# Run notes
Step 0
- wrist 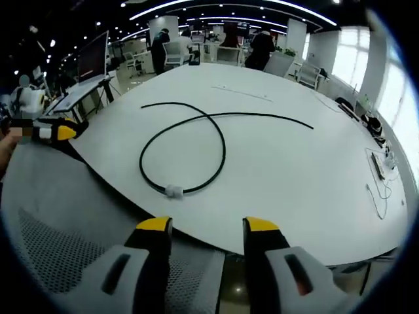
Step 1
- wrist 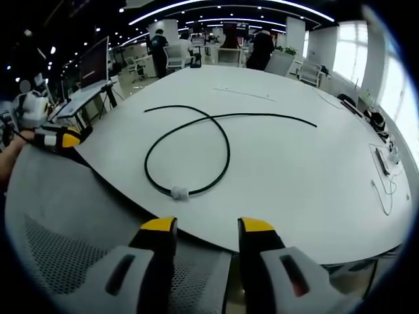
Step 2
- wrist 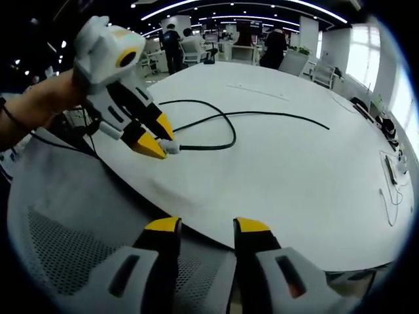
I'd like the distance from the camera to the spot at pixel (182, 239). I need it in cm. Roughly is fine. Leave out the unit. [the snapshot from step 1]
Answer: 20
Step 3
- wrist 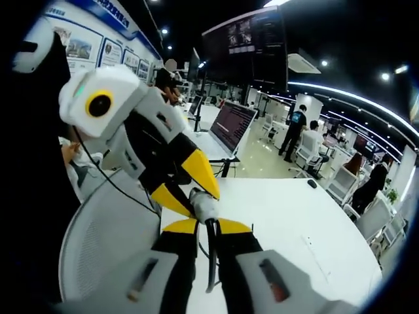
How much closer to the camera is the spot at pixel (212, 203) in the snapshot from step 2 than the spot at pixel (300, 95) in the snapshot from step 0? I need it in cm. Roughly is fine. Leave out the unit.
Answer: 38
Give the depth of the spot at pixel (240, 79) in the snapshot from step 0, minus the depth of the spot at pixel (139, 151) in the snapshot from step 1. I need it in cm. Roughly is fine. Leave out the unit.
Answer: 34
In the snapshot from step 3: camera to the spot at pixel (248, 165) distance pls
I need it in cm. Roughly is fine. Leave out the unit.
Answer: 264
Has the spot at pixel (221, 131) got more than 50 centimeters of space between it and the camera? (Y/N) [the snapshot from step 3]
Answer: Y.
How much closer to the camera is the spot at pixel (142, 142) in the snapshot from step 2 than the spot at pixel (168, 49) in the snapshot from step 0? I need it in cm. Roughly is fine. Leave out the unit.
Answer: 194
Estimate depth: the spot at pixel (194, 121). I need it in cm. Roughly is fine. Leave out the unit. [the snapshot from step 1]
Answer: 40
